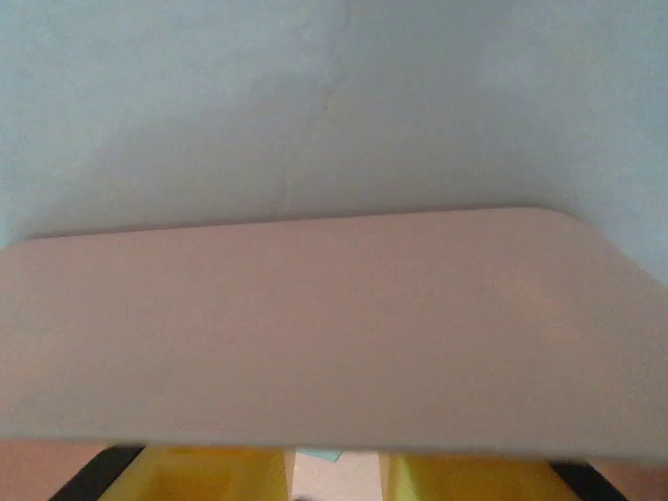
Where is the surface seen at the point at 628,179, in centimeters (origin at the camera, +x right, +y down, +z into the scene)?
(4.3, -1.0, 5.9)

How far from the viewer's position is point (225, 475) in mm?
58

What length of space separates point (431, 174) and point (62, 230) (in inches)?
2.73

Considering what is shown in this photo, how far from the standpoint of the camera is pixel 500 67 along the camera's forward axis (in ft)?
0.172

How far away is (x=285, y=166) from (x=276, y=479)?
0.159 ft

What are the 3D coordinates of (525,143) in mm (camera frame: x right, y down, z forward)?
(27, -15, 58)

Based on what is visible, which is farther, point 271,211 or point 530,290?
point 271,211

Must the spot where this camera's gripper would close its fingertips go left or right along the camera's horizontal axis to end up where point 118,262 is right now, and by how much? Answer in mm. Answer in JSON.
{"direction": "left", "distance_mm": 34}

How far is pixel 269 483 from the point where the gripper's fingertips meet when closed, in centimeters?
3.7

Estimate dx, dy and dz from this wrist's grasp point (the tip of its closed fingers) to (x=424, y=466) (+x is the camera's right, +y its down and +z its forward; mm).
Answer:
(12, -3, -36)

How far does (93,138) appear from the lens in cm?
6.6

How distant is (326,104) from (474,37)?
0.021 m

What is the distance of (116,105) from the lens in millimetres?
63

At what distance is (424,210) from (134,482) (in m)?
0.057

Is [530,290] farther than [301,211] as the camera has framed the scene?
No

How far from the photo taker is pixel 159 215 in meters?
0.073

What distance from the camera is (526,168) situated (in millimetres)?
60

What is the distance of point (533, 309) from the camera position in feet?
0.150

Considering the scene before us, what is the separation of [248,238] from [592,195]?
5.3 centimetres

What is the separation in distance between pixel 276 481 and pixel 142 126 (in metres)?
0.059

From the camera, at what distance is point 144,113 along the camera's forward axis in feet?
0.205

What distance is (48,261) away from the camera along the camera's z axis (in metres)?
0.066

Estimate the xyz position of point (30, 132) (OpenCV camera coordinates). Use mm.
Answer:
(-50, -20, 67)
